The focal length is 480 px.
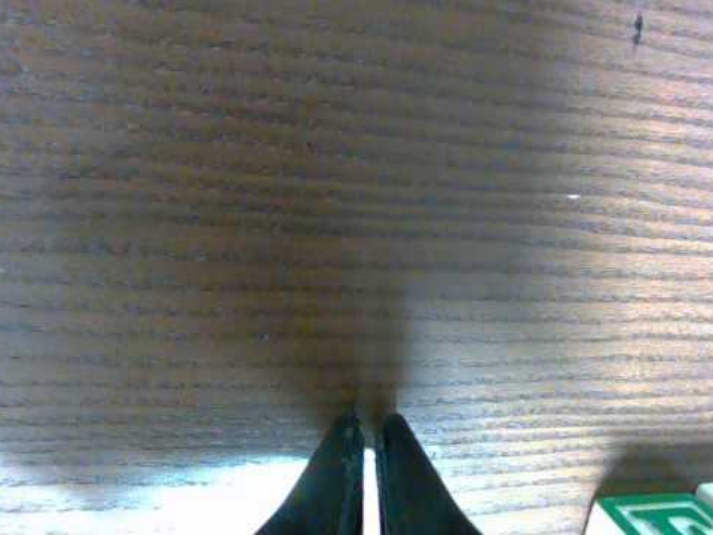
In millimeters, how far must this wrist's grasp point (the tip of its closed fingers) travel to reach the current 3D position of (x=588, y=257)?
58

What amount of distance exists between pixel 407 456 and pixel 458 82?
6.2 cm

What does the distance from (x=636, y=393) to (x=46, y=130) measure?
0.12 meters

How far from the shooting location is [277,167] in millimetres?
80

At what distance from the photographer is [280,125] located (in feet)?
0.26

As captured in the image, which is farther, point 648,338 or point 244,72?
point 648,338

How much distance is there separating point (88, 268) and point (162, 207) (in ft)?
0.05

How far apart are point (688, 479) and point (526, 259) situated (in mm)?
78

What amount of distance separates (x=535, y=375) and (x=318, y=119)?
6.8cm

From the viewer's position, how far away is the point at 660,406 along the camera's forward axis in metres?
0.11

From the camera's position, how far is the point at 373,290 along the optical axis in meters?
0.09

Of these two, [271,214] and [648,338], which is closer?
[271,214]

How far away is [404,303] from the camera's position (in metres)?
0.09

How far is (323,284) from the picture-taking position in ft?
0.28

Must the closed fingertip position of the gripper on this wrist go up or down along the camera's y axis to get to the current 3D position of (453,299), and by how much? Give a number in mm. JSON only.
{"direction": "up", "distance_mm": 28}

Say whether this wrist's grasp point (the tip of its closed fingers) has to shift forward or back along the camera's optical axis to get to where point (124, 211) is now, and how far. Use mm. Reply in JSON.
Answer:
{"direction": "back", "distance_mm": 18}

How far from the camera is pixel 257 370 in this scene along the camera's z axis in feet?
0.29

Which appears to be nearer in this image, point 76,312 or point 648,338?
point 76,312

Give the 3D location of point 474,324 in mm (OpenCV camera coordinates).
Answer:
(23, 11, 95)

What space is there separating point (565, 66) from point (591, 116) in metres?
0.01

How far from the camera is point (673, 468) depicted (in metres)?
0.12

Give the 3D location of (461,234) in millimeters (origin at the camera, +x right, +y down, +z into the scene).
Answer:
(19, -6, 89)

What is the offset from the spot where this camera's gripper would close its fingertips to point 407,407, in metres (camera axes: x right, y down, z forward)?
(0.009, -0.006, 0.002)

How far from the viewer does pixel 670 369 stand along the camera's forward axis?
107 millimetres

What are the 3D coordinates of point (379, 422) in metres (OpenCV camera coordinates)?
(0.005, 0.031, 0.096)
